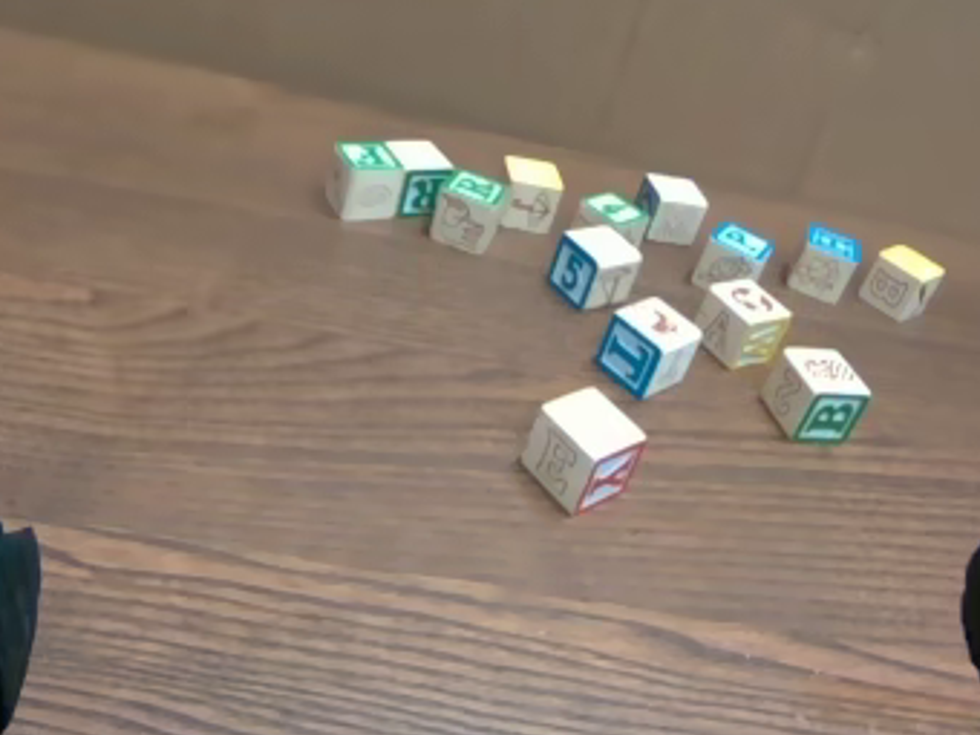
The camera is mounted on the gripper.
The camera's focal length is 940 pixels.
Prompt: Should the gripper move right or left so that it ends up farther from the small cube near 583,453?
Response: left

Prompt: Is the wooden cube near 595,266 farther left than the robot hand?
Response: no

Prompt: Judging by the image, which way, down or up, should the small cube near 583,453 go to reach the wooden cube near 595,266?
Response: up

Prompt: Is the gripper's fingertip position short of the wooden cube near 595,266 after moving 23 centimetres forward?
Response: yes

